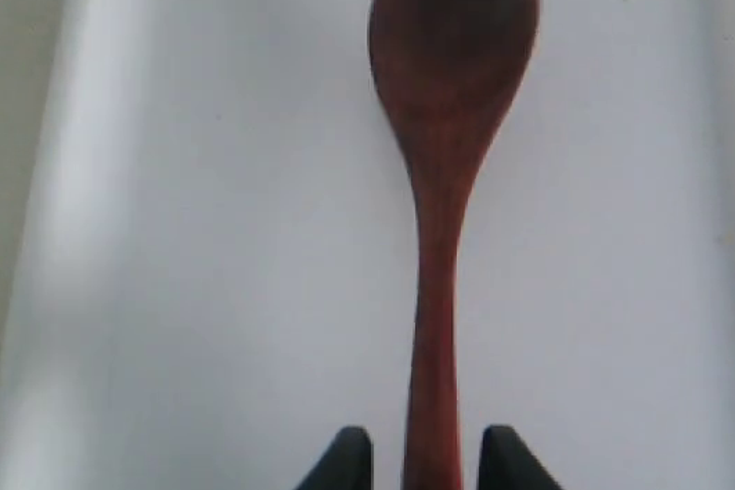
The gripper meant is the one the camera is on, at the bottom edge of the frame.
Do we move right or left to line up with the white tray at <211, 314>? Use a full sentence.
Aligning the TCP with the white tray at <211, 314> requires a shift to the left.
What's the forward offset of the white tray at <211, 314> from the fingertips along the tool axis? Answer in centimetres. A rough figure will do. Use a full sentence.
Moving straight along its axis, the tool tip reaches the level of the white tray at <211, 314> after 5 cm.
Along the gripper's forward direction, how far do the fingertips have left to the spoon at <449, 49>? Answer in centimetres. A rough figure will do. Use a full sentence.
The remaining forward travel before the fingers are even with the spoon at <449, 49> is 7 cm.
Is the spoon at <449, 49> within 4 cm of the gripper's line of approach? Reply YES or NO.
NO
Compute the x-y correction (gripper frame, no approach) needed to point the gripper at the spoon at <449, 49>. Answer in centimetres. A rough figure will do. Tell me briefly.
You'd move 1 cm right and 7 cm up.
